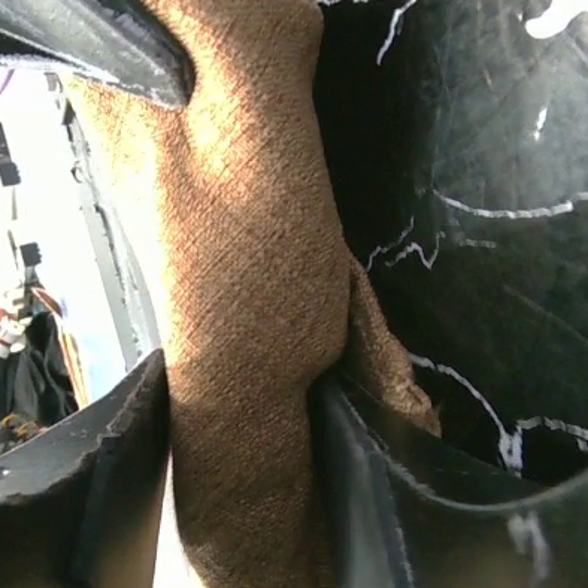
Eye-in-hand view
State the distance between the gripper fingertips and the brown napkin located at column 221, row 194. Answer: Something like 2.4 inches.
